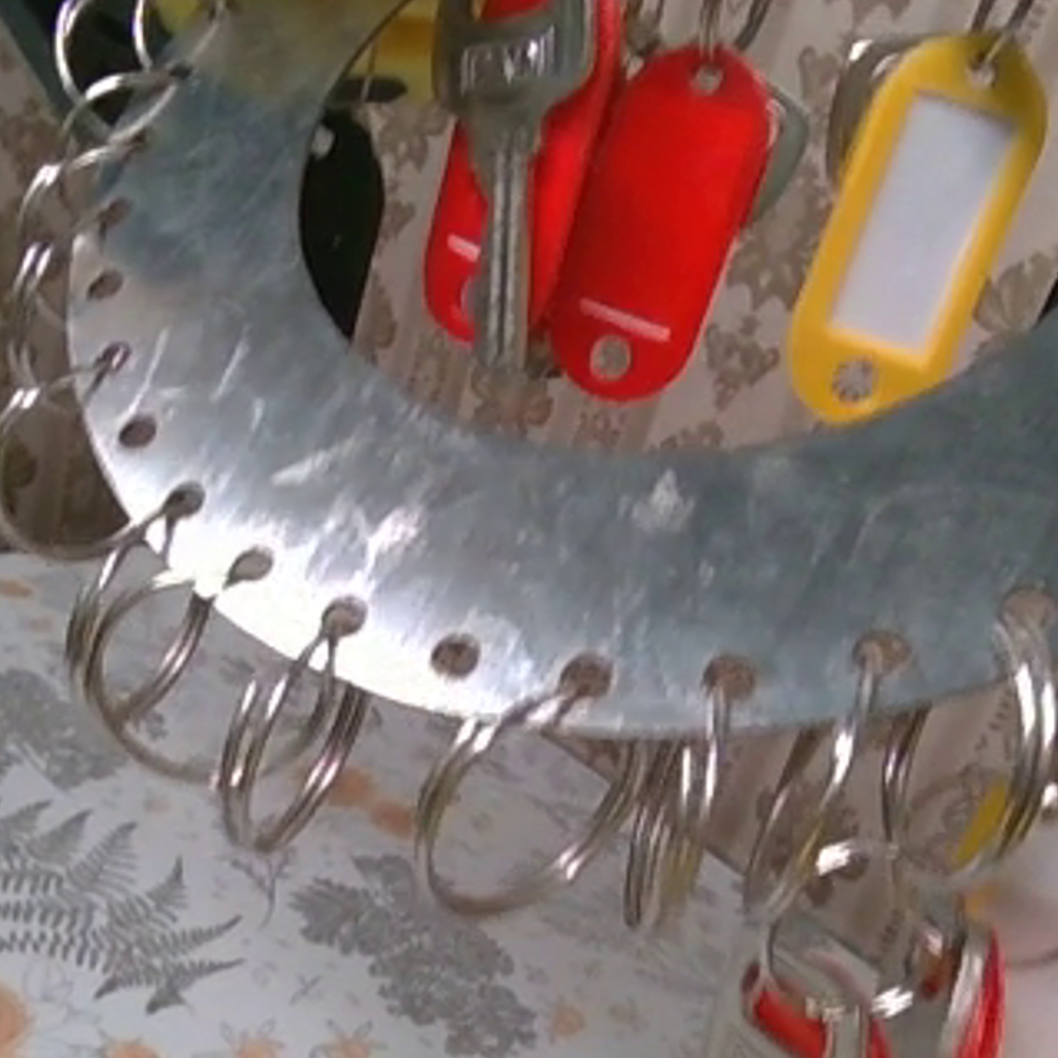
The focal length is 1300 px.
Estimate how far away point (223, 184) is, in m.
0.141
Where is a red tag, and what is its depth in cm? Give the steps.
Pixel: (688, 137)
Endpoints: (597, 392), (719, 52)
Size in the image = √((719 - 597)² + (392 - 52)²) = 361 px
True size ≈ 4.6 cm
Depth = focal length × true size / size in the image = 1300 × 4.6 / 361 = 16.6 cm
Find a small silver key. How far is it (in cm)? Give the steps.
Pixel: (502, 67)
Endpoints: (500, 366), (515, 14)
Size in the image = √((515 - 500)² + (366 - 14)²) = 352 px
True size ≈ 4.2 cm
Depth = focal length × true size / size in the image = 1300 × 4.2 / 352 = 15.5 cm
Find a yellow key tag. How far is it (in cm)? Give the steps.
Pixel: (953, 134)
Endpoints: (837, 198), (991, 260)
Size in the image = √((991 - 837)² + (260 - 198)²) = 166 px
True size ≈ 2.1 cm
Depth = focal length × true size / size in the image = 1300 × 2.1 / 166 = 16.4 cm
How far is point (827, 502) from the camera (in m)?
0.105
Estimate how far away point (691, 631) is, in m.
0.103
